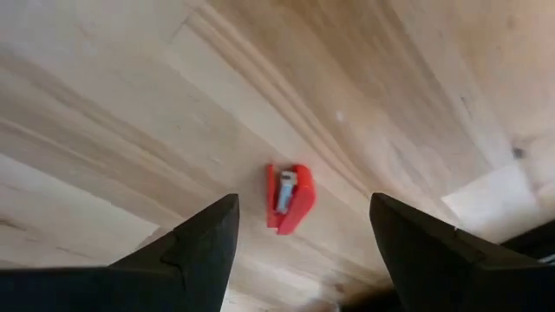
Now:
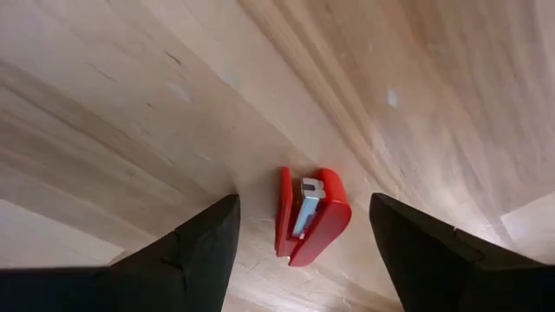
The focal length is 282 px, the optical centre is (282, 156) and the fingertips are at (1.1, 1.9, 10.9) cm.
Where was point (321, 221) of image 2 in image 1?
[295, 201]
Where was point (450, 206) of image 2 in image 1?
[401, 191]
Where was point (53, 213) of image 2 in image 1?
[107, 196]
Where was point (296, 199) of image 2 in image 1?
[278, 186]
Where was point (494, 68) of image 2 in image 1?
[409, 94]
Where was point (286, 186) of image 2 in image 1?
[271, 177]
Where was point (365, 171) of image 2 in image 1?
[328, 165]
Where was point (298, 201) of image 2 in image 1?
[279, 187]
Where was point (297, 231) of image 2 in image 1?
[280, 208]
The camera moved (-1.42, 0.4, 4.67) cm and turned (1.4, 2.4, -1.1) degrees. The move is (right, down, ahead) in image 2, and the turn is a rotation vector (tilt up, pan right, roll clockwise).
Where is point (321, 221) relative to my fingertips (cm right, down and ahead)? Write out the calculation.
In image 1: (295, 201)
Lens distortion: small
Corrected for the turn = (295, 201) rotated by (-1.4, -2.4, 1.1) degrees = (282, 208)
Disparity in x = 282 - 321 = -39 px
Pixels from centre = 282 - 282 = 0 px
Depth = (focal length * move right - pixels from centre * move ahead) / disparity = (282 * (-1.42) - 0 * 4.67) / (-39) = (-400.44 - 0) / (-39) = -400.44 / (-39) = 10.3 cm
Right of the camera = (x - centre x) * depth / focal length = (321 - 282) * 10.3 / 282 = 1.4 cm
Down from the camera = (y - centre y) * depth / focal length = (221 - 156) * 10.3 / 282 = 2.4 cm
Offset = (right, down, depth) - fingertips = (1.4, 2.4, 10.3) - (1.1, 1.9, 10.9) = (0.3, 0.5, -0.6) cm
Between the fingers? yes
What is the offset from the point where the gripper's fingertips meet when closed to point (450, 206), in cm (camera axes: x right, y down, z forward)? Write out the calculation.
In image 1: (401, 191)
Lens distortion: small
Corrected for the turn = (401, 191) rotated by (-1.4, -2.4, 1.1) degrees = (387, 200)
Disparity in x = 387 - 450 = -63 px
Pixels from centre = 387 - 282 = 105 px
Depth = (focal length * move right - pixels from centre * move ahead) / disparity = (282 * (-1.42) - 105 * 4.67) / (-63) = (-400.44 - 490.35) / (-63) = -890.79 / (-63) = 14.1 cm
Right of the camera = (x - centre x) * depth / focal length = (450 - 282) * 14.1 / 282 = 8.4 cm
Down from the camera = (y - centre y) * depth / focal length = (206 - 156) * 14.1 / 282 = 2.5 cm
Offset = (right, down, depth) - fingertips = (8.4, 2.5, 14.1) - (1.1, 1.9, 10.9) = (7.3, 0.6, 3.2) cm
Between the fingers? no
